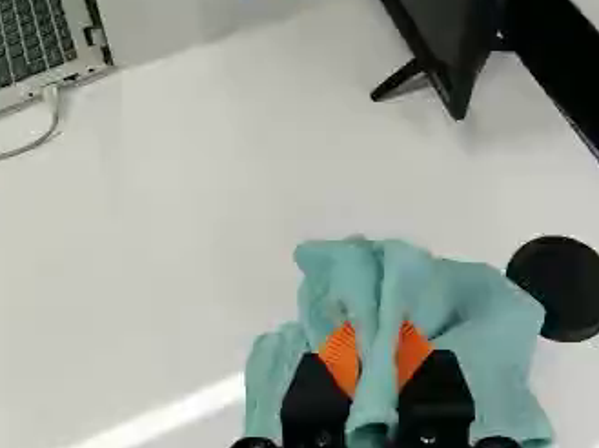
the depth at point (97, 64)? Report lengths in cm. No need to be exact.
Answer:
50 cm
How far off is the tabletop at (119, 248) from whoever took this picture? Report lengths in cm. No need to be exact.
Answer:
41 cm
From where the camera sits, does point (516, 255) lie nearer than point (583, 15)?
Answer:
yes
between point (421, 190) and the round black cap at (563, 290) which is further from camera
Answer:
point (421, 190)
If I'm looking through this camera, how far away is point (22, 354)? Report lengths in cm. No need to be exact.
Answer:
38 cm
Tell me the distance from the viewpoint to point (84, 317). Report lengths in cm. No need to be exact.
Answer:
39 cm
